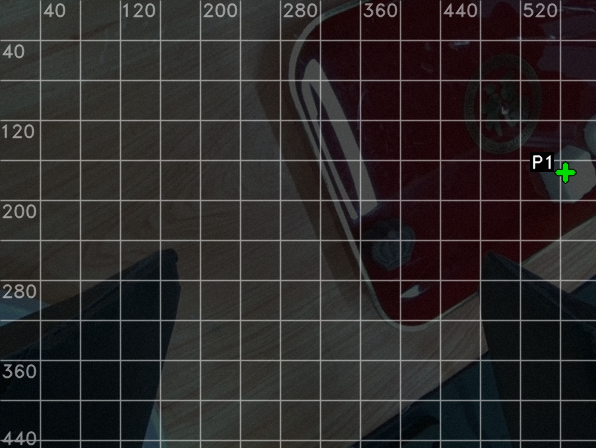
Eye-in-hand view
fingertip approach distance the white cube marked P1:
13 cm
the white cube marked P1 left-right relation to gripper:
right
